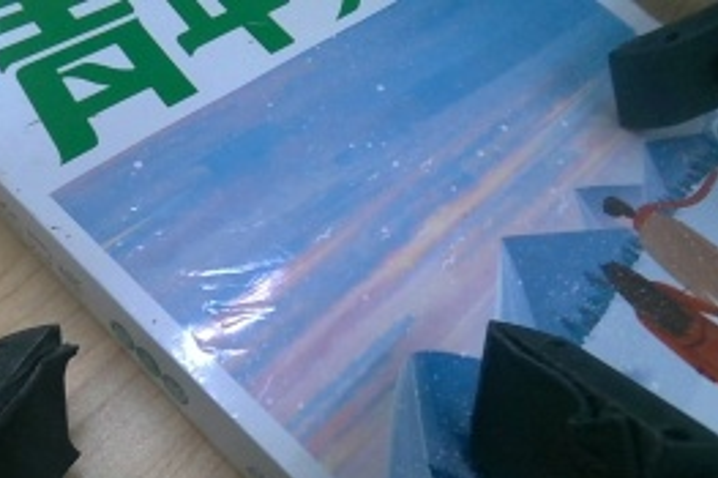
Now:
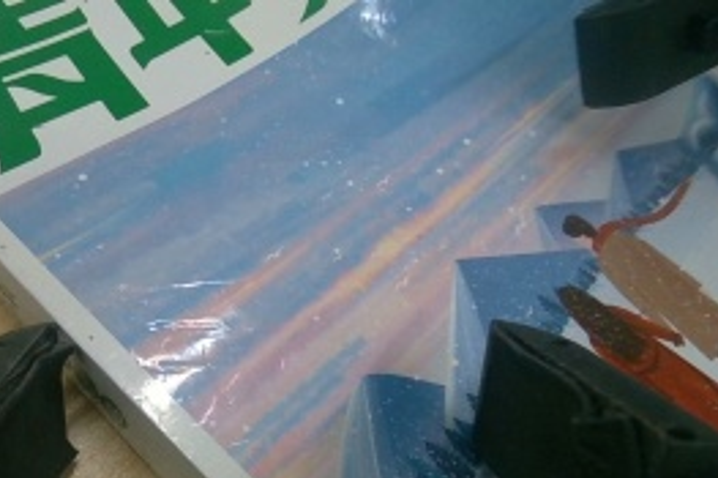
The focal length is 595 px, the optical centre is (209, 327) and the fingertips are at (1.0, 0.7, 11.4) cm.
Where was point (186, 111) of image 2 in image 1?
[233, 97]
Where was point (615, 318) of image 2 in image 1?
[660, 293]
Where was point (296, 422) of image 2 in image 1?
[347, 398]
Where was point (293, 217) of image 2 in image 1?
[341, 197]
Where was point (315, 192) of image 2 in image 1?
[361, 173]
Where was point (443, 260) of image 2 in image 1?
[488, 238]
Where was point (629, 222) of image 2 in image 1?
[665, 205]
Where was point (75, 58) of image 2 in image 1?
[124, 47]
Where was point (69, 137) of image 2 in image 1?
[124, 126]
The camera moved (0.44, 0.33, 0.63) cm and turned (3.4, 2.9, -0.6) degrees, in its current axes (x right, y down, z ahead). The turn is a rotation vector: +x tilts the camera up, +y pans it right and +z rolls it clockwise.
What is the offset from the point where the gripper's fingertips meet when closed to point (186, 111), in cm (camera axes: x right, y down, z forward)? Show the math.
In image 1: (233, 97)
Lens distortion: small
With the camera's turn undone = (233, 97) rotated by (-3.4, -2.9, 0.6) degrees = (205, 137)
Shift in y = 137 - 111 = 26 px
Pixels from centre = 137 - 327 = -190 px
Depth = (focal length · move down - pixels from centre · move ahead) / shift = (595 · 0.33 - (-190) · 0.63) / 26 = (196.35 - (-119.7)) / 26 = 316.05 / 26 = 12.2 cm
Right of the camera = (x - centre x) · depth / focal length = (186 - 209) · 12.2 / 595 = -0.5 cm
Down from the camera = (y - centre y) · depth / focal length = (111 - 327) · 12.2 / 595 = -4.4 cm
From the fingertips = (right, down, depth) - fingertips = (-0.5, -4.4, 12.2) - (1.0, 0.7, 11.4) = (-1.5, -5.1, 0.8) cm
Between the fingers? no
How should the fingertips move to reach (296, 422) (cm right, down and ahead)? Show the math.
In image 1: (347, 398)
Lens distortion: small
With the camera's turn undone = (347, 398) rotated by (-3.4, -2.9, 0.6) degrees = (316, 434)
Shift in x = 316 - 296 = 20 px
Pixels from centre = 316 - 209 = 107 px
Depth = (focal length · move right - pixels from centre · move ahead) / shift = (595 · 0.44 - 107 · 0.63) / 20 = (261.8 - 67.41) / 20 = 194.39 / 20 = 9.7 cm
Right of the camera = (x - centre x) · depth / focal length = (296 - 209) · 9.7 / 595 = 1.4 cm
Down from the camera = (y - centre y) · depth / focal length = (422 - 327) · 9.7 / 595 = 1.5 cm
From the fingertips = (right, down, depth) - fingertips = (1.4, 1.5, 9.7) - (1.0, 0.7, 11.4) = (0.4, 0.8, -1.7) cm
Between the fingers? yes
